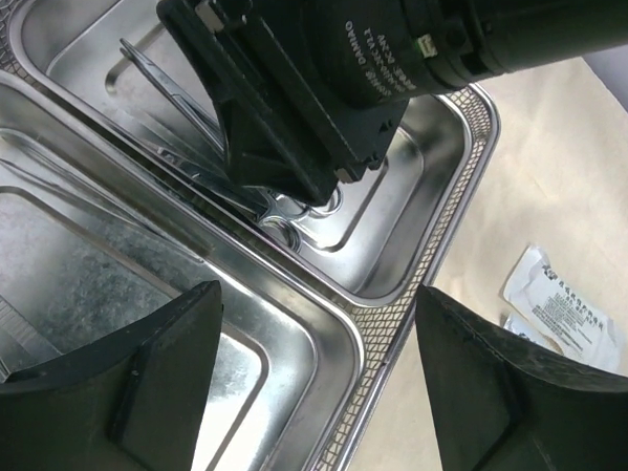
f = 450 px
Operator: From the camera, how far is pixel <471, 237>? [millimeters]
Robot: About 348 mm from the camera.
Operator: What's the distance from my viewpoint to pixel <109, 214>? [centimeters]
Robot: Its depth is about 24.5 cm.
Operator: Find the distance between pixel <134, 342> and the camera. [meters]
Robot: It's about 0.093 m away.
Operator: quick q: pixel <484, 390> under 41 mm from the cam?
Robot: no
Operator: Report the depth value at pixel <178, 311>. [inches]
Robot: Maybe 4.5 in.
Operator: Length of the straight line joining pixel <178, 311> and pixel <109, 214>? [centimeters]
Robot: Estimated: 15.3 cm.
